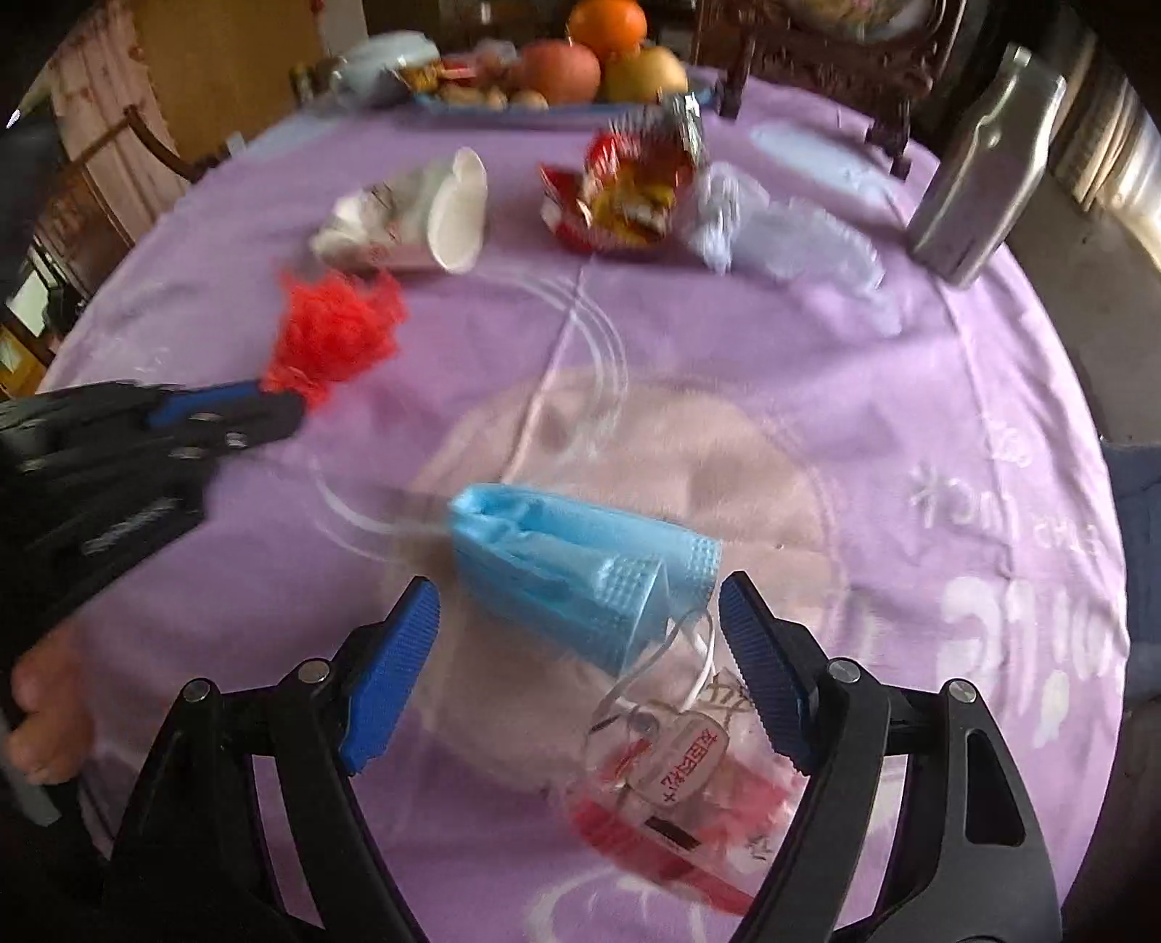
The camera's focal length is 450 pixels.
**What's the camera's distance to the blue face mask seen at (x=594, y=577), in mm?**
About 103 mm from the camera.

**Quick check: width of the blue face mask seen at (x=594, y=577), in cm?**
Just about 3.8 cm.

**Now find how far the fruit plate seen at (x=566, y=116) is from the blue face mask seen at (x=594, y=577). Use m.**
0.358 m or so.

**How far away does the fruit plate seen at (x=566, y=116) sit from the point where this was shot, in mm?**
Somewhere near 283 mm.

